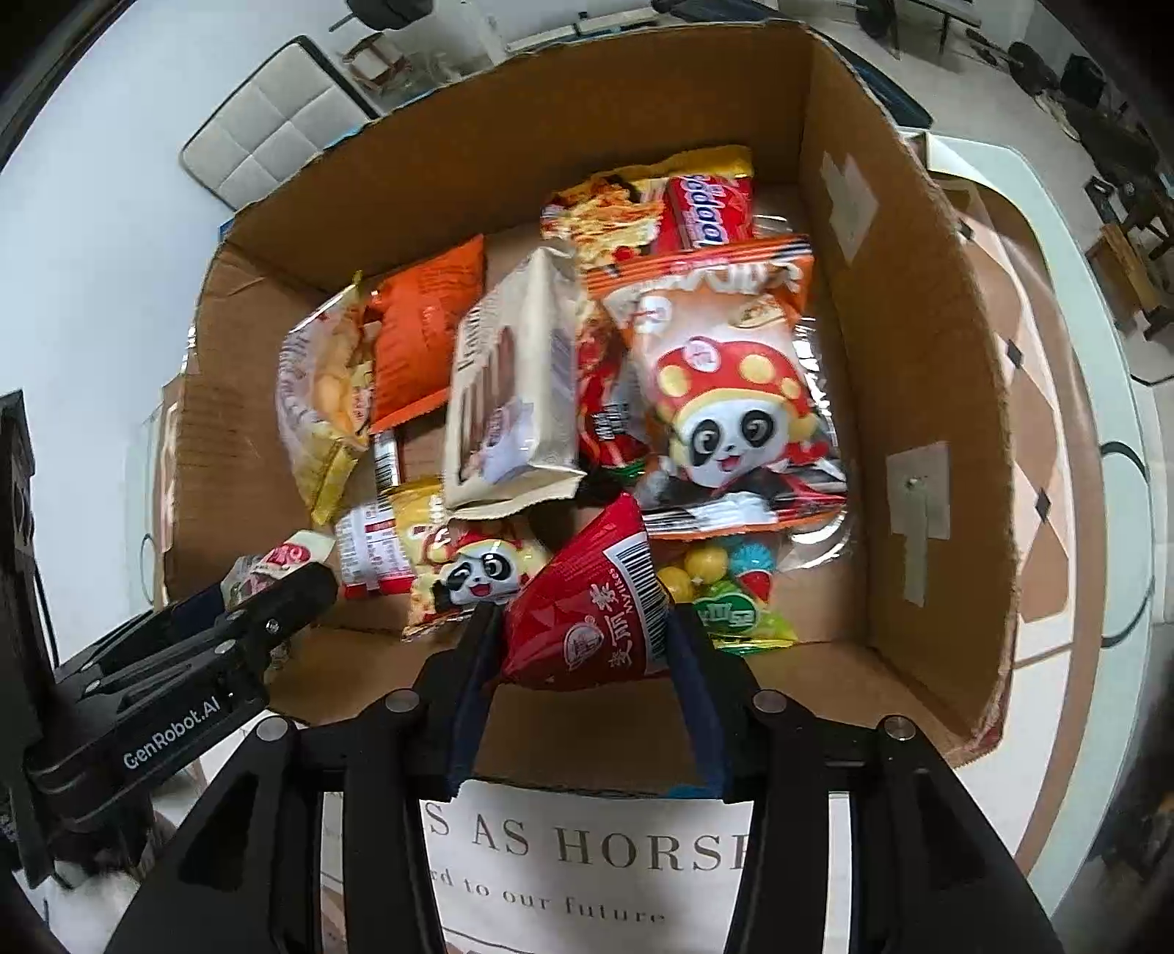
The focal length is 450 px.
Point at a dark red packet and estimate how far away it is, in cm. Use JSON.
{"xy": [588, 621], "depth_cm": 10.3}
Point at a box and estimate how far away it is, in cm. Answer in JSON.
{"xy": [467, 160], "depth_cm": 17.2}
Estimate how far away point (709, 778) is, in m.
0.07
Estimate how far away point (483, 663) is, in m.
0.09
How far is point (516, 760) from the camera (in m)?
0.10
